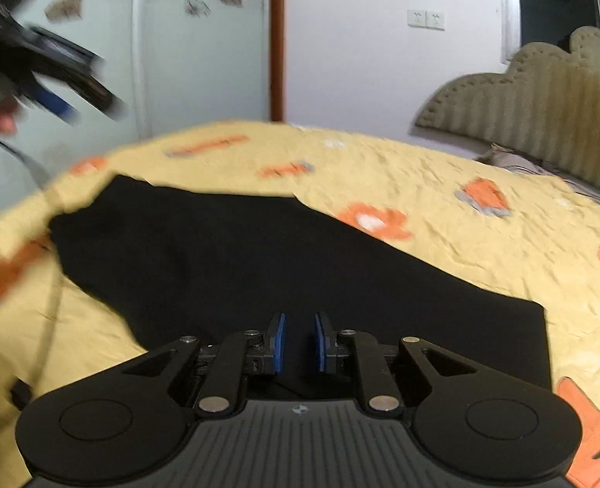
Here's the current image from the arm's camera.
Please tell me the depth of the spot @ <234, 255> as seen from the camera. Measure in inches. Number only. 9.2
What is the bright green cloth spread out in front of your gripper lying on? The cloth in front of my gripper is black, not bright green, and it is lying on a bed with yellow bedding.
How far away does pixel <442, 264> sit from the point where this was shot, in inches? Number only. 10.1
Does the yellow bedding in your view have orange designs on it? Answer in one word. Yes
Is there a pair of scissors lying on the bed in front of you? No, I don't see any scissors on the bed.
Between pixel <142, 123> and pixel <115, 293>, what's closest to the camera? pixel <115, 293>
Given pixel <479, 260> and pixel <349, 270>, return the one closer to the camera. pixel <349, 270>
